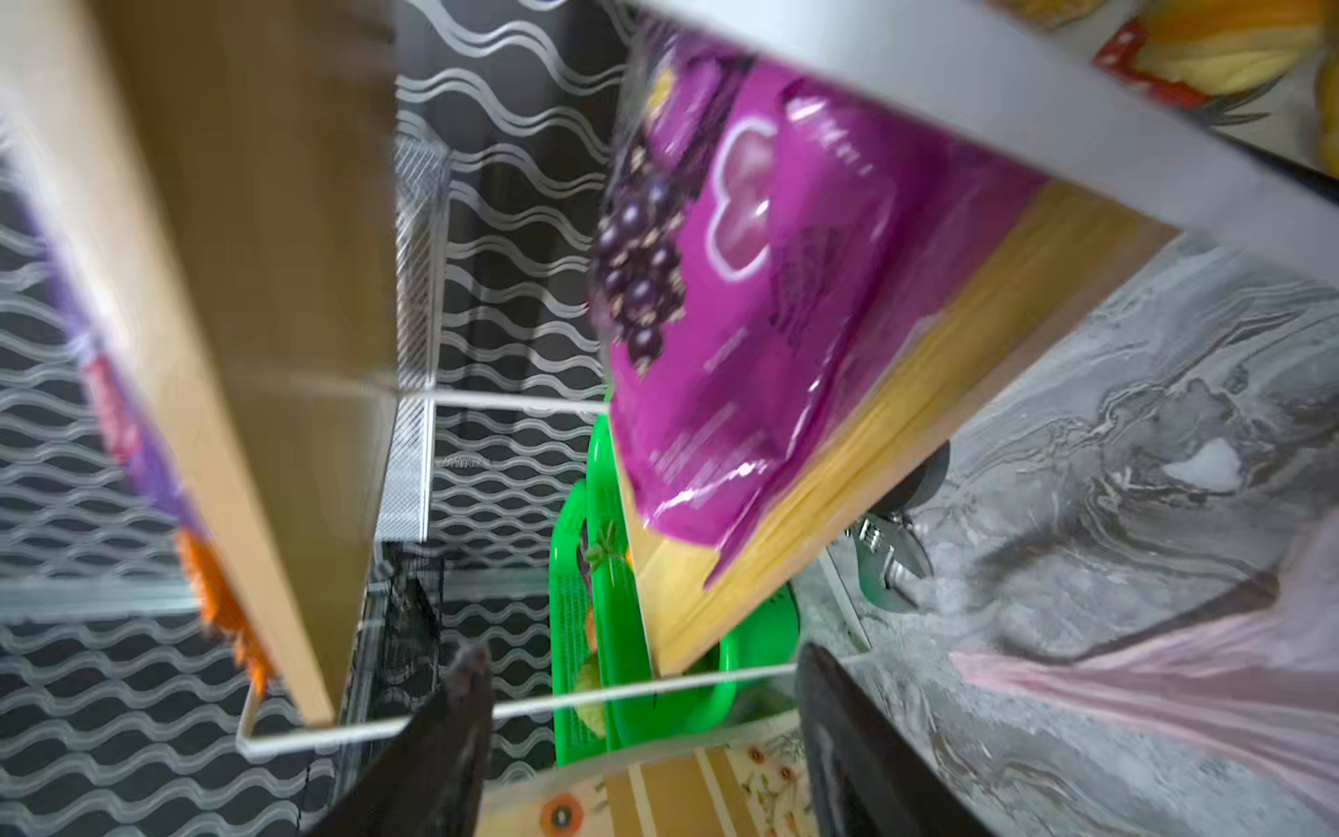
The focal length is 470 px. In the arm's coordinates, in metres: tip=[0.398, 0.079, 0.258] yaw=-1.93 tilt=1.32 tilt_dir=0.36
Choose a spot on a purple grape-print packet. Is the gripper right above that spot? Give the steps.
Purple grape-print packet: at (761, 290)
Where the gripper would land: (1234, 628)
Gap right in the image ≈ 0.003 m
Gap up in the image ≈ 0.091 m
Image right, in the arm's axes = (cos(yaw), sin(yaw)) = (cos(-1.93), sin(-1.93)) = (-0.352, -0.936)
Image up, in the arm's axes = (-sin(yaw), cos(yaw)) = (0.936, -0.352)
Move = gap right × image right + gap up × image up = 0.003 × (-0.352, -0.936) + 0.091 × (0.936, -0.352) = (0.084, -0.035) m
Target = tip + move = (0.398, 0.079) + (0.084, -0.035) = (0.482, 0.044) m
Distance to move = √(0.084² + (-0.035)²) = 0.091 m
Lined up (within 0.02 m)? 0.091 ≥ 0.02, so no
